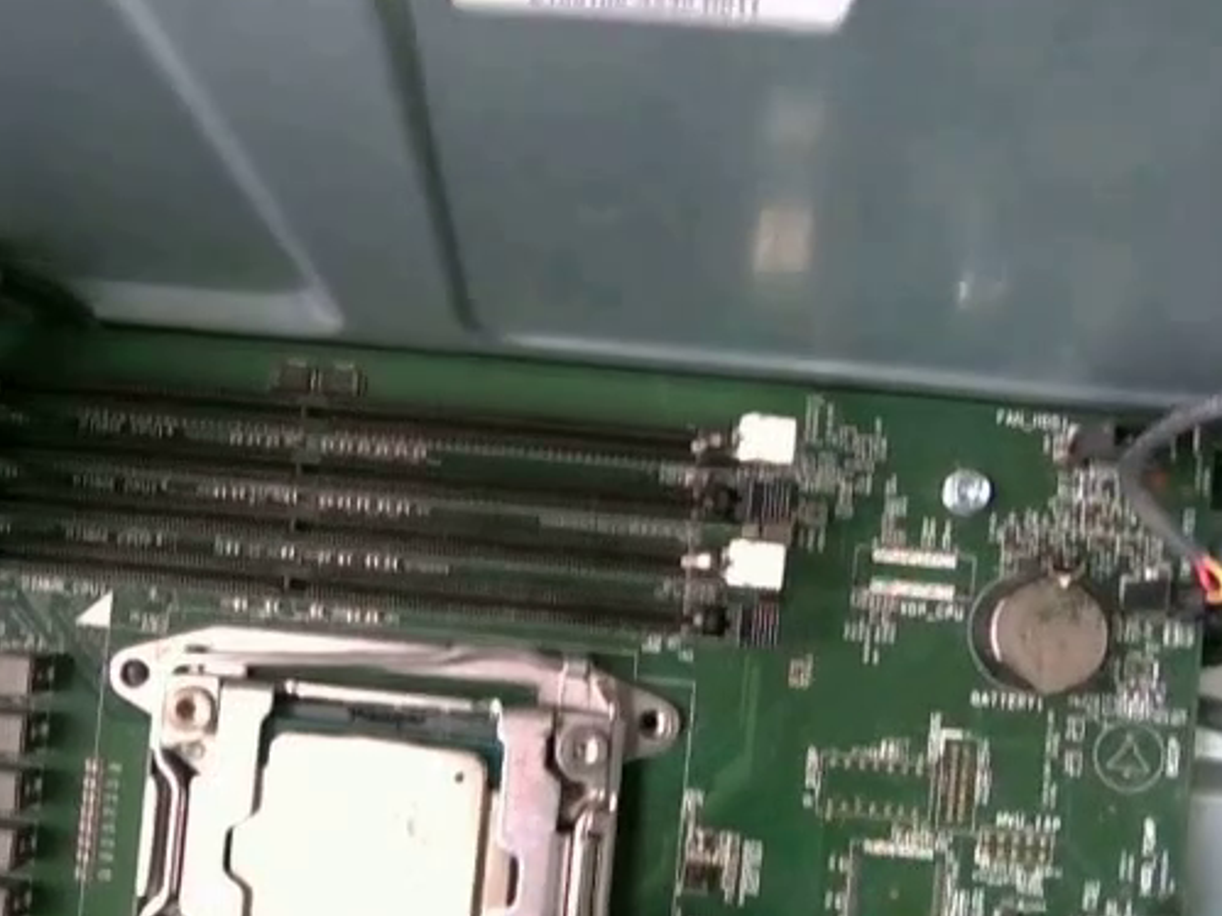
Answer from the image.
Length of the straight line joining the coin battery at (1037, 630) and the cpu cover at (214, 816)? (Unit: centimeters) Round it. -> I get 15 centimeters.
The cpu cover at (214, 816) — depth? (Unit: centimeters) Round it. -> Around 17 centimeters.
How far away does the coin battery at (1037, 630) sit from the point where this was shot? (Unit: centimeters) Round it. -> I'd say 17 centimeters.
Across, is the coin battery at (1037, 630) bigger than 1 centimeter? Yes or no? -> yes
